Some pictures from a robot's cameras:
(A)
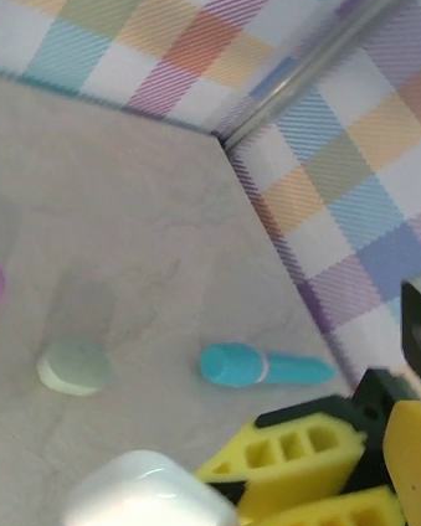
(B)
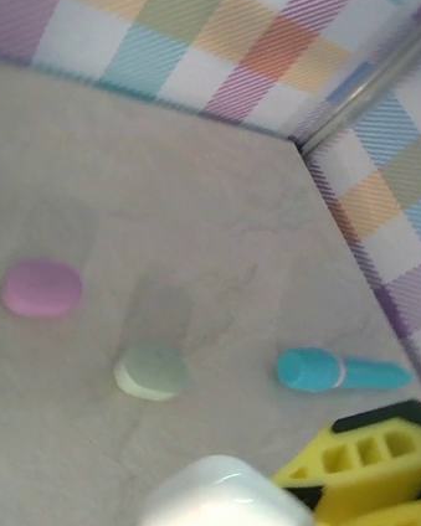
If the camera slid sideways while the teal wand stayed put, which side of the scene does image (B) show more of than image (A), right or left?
Left
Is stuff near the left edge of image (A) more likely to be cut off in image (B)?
No
